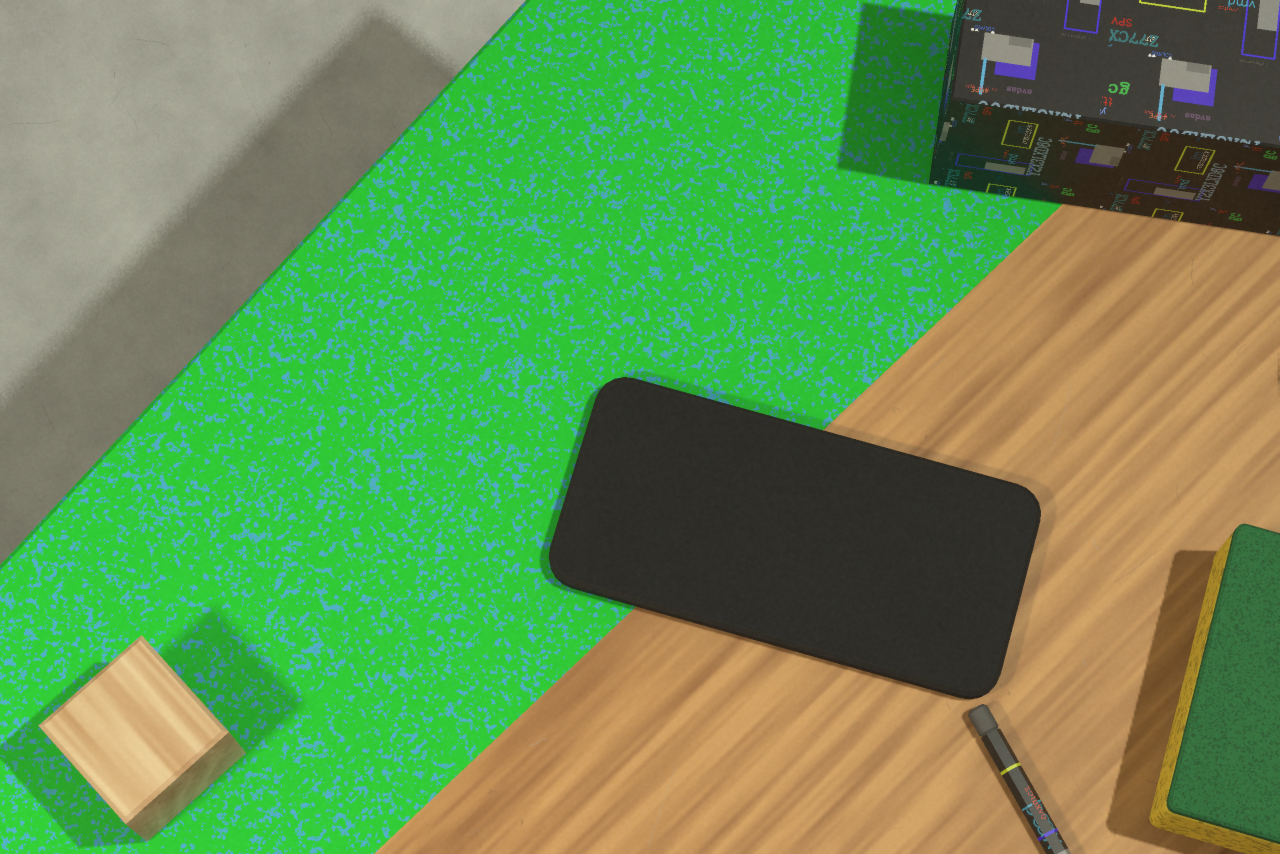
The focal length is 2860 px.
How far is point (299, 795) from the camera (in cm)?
92.8
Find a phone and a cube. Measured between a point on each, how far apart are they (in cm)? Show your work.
Phone: at (796, 537), depth ~ 94.2 cm
Cube: at (142, 739), depth ~ 89.1 cm
Difference in the image plane ~ 21.5 cm
Depth difference = 94.2 - 89.1 = 5.1 cm
Straight-line distance = sqrt(difference in the image plane**2 + depth difference**2) = sqrt(21.5**2 + 5.1**2) = 22.1 cm
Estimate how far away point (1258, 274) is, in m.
0.975
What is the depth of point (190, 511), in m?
0.954
